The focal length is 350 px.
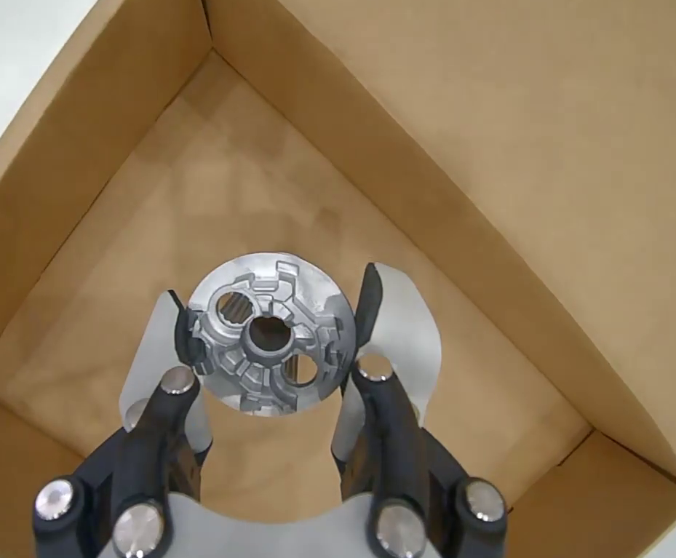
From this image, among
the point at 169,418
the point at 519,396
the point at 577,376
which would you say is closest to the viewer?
the point at 169,418

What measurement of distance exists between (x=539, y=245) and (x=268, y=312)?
8.6cm

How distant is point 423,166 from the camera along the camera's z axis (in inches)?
4.21

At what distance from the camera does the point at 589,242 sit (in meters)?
0.117

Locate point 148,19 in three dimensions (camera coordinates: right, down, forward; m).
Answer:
(-0.053, -0.074, 0.088)

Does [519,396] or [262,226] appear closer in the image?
[262,226]

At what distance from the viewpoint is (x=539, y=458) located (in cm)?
22.9

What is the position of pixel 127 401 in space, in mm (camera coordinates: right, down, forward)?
(-53, 32, 81)

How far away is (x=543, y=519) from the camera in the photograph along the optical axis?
22.7cm

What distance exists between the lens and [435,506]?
7.2 cm

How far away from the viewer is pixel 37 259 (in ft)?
0.409

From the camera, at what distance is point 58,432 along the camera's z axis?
0.160 metres

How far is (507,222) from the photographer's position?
4.34 inches

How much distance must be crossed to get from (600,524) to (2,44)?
38.6 centimetres

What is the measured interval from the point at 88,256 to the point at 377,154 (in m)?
0.133

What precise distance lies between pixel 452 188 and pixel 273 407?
3.44 inches

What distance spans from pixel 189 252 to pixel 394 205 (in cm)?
9.4

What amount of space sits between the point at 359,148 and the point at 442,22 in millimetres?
46

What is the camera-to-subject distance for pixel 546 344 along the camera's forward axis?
16.3 centimetres

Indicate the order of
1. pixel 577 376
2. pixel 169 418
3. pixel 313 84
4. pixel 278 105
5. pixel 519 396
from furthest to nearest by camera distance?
pixel 519 396
pixel 577 376
pixel 278 105
pixel 313 84
pixel 169 418

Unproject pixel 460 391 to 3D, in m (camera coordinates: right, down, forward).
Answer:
(0.066, 0.063, 0.204)

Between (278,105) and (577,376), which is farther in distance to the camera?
(577,376)

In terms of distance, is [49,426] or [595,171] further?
[49,426]
